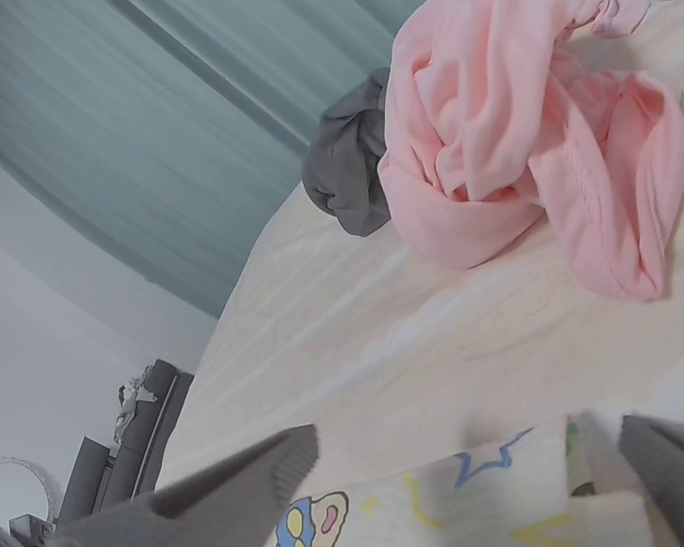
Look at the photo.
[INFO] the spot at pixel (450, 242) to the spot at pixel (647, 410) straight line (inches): 4.1
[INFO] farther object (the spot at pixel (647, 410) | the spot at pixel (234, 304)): spot at pixel (234, 304)
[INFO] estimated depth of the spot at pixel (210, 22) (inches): 49.8
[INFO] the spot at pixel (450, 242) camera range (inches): 5.8
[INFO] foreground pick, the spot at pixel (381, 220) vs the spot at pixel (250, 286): spot at pixel (381, 220)
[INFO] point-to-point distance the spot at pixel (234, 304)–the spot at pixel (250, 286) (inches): 5.6
